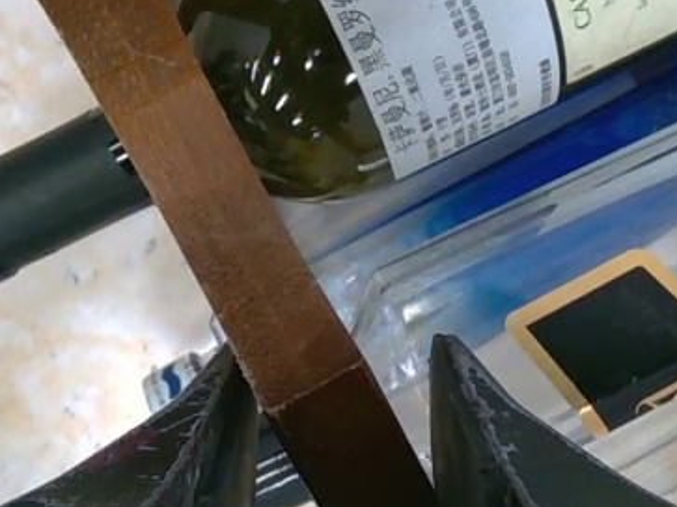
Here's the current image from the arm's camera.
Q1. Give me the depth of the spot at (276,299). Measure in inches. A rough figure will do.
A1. 5

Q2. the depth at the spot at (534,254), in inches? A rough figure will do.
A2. 7

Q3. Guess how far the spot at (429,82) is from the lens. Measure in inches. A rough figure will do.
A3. 6

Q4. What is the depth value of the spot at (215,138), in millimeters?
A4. 118

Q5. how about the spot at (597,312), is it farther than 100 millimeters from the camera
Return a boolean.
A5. True

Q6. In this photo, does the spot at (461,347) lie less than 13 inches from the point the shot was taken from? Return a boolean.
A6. True

